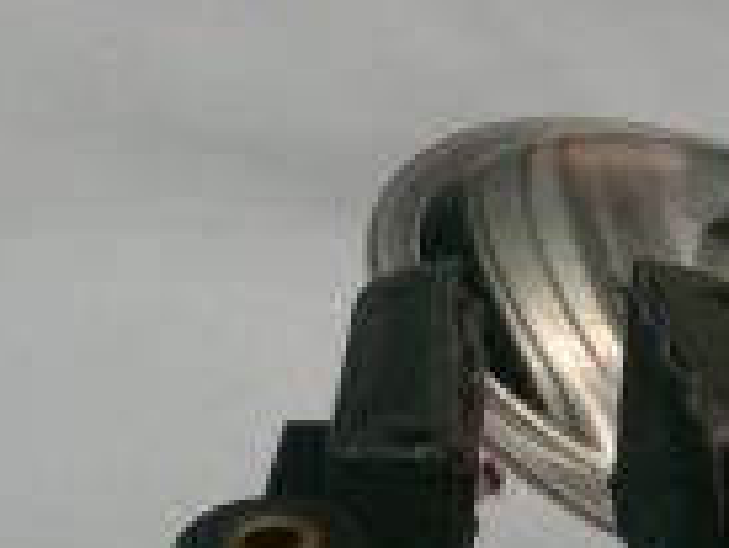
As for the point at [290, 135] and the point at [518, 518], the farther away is the point at [290, 135].
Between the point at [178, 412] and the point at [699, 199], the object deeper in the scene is the point at [699, 199].
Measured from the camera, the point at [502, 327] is 0.209m away.
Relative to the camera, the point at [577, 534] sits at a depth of 0.175m.
